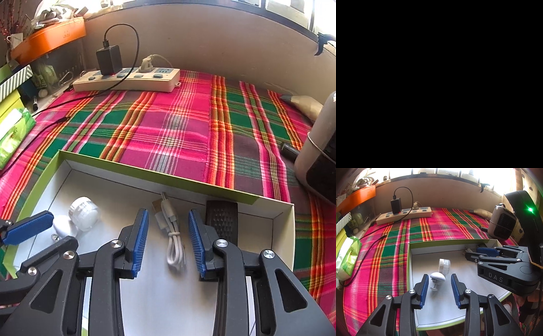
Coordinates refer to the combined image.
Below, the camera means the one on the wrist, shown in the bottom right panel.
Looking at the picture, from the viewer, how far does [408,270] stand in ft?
0.376

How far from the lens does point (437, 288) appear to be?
13.1 centimetres

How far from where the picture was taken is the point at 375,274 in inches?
5.14

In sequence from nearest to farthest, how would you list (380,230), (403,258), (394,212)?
(403,258) < (380,230) < (394,212)

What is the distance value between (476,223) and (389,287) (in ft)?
1.298

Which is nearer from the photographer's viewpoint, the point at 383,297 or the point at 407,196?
the point at 383,297

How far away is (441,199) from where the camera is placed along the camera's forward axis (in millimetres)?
388

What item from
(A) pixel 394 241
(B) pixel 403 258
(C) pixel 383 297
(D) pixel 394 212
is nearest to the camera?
(C) pixel 383 297

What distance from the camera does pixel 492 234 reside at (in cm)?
24.5

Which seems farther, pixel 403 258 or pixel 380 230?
pixel 380 230

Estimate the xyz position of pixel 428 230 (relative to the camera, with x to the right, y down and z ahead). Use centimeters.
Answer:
(-3.4, -8.0, 23.8)

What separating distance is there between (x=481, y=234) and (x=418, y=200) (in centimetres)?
38.4

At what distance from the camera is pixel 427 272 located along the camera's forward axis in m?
0.149

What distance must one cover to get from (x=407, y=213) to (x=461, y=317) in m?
0.367

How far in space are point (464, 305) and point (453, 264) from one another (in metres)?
0.106

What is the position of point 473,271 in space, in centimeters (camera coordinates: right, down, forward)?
(7.3, 3.5, 15.7)

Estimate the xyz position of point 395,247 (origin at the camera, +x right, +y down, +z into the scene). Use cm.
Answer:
(-11.2, -2.2, 18.3)

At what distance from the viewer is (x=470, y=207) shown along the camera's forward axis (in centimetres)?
44.1

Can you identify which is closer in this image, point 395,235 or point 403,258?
point 403,258

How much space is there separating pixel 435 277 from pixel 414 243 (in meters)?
0.077

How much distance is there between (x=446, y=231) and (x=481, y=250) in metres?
0.130

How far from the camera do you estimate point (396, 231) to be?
231mm

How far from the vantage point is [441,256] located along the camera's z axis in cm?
17.6
